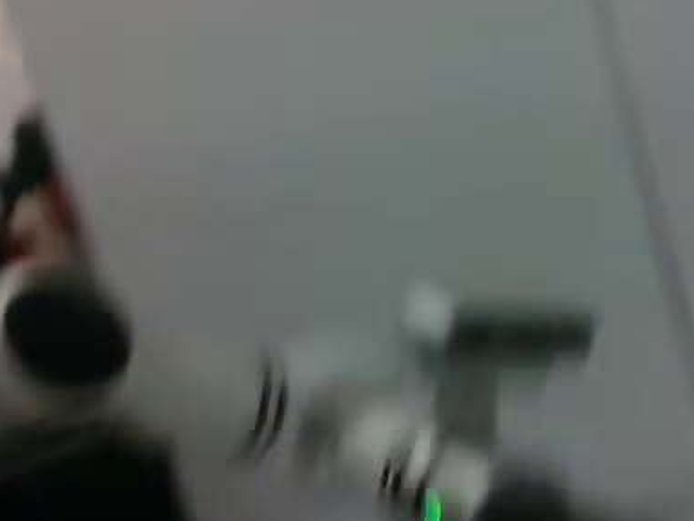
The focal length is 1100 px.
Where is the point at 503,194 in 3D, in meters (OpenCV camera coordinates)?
(0.115, -0.049, 0.804)

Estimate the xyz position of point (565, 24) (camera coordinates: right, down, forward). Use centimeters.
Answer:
(15.5, -16.8, 77.2)

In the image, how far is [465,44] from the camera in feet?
2.568

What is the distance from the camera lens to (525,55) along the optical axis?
30.68 inches

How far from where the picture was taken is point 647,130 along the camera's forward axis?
2.569 feet

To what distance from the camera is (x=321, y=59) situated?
2.622ft

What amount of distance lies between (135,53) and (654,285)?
418 mm

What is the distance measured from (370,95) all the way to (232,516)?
35.2 cm

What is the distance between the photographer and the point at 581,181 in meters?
0.795

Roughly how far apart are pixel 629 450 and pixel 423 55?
0.341 meters

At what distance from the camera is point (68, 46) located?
82.3cm

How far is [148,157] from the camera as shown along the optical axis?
0.832 metres

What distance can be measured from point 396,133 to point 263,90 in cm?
10.2

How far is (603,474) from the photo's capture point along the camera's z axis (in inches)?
33.43

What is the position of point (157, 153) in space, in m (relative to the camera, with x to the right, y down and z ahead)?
(-0.139, -0.079, 0.831)

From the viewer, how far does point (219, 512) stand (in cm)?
89.4

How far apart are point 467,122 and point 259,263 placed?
0.619 feet

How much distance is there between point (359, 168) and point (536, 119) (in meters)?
0.134
